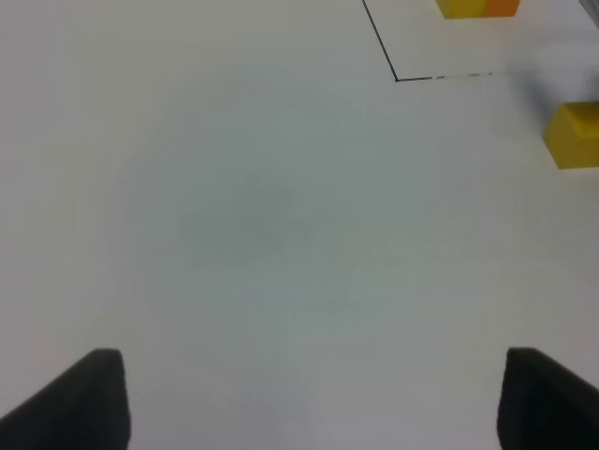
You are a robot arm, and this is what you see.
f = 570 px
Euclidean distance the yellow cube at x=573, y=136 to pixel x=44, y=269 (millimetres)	395
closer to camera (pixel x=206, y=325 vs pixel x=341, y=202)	pixel x=206, y=325
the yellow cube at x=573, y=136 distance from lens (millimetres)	436
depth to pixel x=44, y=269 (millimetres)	387
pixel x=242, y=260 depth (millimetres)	394
